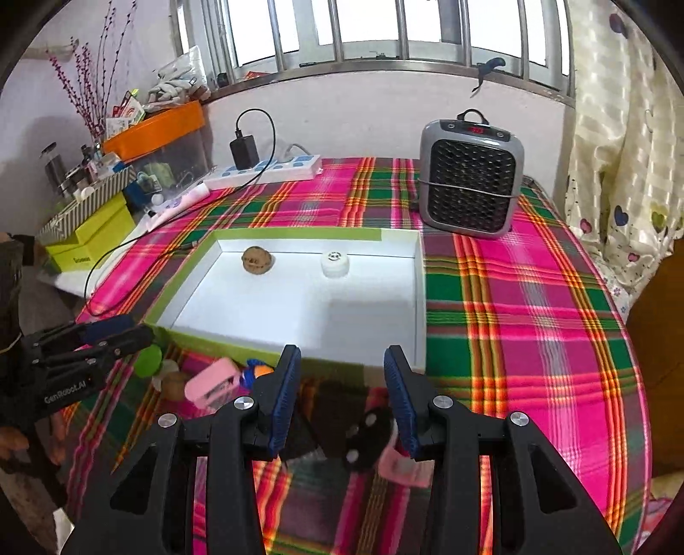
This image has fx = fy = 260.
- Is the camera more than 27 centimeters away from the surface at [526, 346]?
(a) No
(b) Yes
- (a) No
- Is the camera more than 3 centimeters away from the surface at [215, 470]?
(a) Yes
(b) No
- (a) Yes
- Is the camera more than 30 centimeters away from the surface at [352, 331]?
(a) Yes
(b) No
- (b) No
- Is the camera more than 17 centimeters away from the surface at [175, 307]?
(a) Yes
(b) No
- (a) Yes
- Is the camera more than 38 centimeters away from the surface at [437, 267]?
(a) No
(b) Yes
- (a) No
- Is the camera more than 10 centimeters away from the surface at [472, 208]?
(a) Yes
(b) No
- (a) Yes
